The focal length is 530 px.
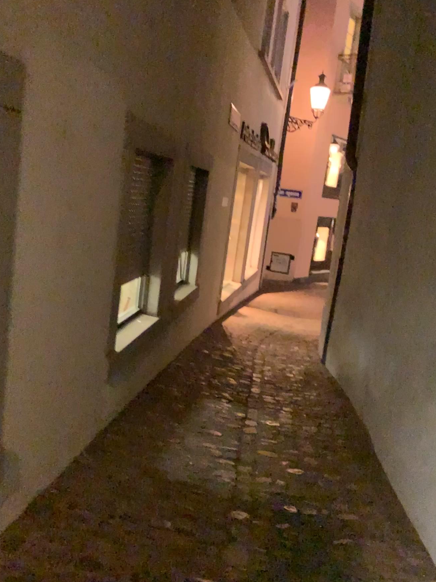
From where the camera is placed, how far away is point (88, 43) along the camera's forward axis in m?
2.10

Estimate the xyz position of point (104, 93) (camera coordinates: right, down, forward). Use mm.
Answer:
(-516, -894, 2362)

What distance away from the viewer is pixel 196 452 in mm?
2992

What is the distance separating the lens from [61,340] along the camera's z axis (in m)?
2.33

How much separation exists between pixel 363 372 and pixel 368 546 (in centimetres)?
177

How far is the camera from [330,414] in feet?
12.7

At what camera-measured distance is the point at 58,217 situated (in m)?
2.10

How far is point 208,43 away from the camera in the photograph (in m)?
4.33

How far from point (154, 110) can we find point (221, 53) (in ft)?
6.73

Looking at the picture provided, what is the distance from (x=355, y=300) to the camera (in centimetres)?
456

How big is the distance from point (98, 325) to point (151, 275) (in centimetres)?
110

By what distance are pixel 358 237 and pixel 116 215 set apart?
2.55 metres

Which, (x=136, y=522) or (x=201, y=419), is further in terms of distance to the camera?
(x=201, y=419)

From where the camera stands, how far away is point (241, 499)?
2.56m

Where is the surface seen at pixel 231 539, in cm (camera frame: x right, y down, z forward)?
(6, 104, 225)

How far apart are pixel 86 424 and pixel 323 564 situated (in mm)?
1381

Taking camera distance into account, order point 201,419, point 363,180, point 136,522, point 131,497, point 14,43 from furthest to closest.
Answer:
point 363,180 → point 201,419 → point 131,497 → point 136,522 → point 14,43

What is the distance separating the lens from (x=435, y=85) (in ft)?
10.1

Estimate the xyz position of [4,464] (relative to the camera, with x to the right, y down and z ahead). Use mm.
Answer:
(-772, 627, 1935)

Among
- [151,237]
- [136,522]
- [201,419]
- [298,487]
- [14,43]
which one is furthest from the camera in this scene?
[151,237]

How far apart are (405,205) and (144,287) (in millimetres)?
1846

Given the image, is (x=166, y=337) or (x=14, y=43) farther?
(x=166, y=337)
